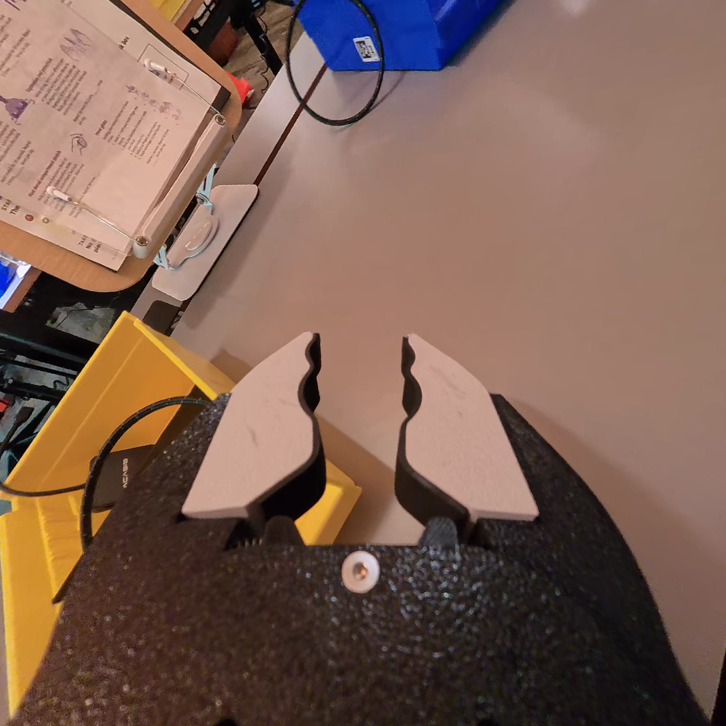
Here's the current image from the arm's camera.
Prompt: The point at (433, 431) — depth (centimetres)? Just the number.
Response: 7.9

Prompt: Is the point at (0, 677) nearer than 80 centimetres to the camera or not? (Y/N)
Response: Y

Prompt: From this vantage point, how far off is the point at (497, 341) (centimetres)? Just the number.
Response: 23.0

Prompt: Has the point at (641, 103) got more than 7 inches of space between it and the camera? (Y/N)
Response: Y

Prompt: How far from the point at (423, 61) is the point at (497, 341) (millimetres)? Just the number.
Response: 403

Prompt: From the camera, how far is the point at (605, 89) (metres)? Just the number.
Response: 0.265

